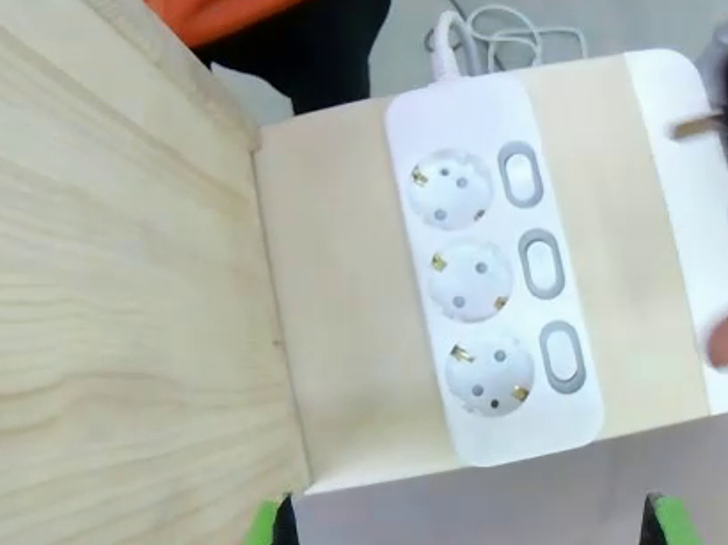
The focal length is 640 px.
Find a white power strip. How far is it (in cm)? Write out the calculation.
Location: (517, 379)
Endpoints: (449, 81), (534, 454)
Span in pixels = sqrt((534 - 449)^2 + (454 - 81)^2) = 383 px
Real span: about 17.7 cm
Distance from the camera = focal length * real span / span in pixels = 640 * 17.7 / 383 = 29.6 cm
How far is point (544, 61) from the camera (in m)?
1.355
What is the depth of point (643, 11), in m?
1.357
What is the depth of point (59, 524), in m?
0.119
